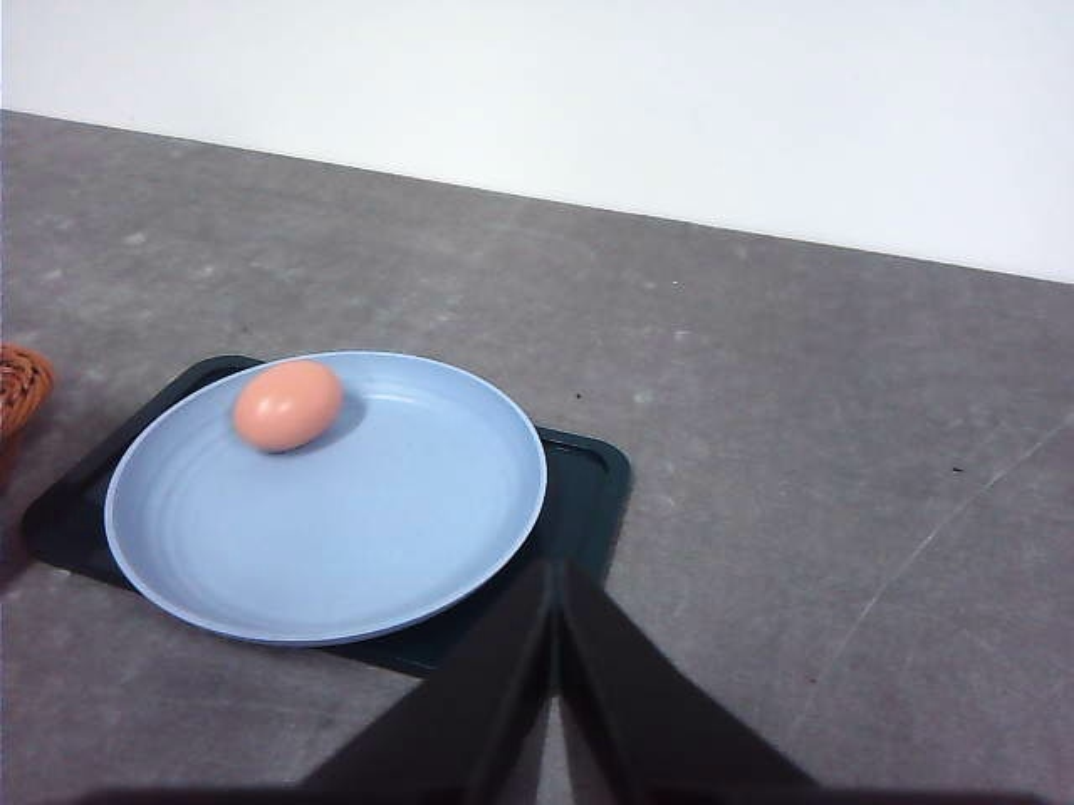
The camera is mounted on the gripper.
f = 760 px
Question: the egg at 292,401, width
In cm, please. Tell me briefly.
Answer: Looks like 6 cm.

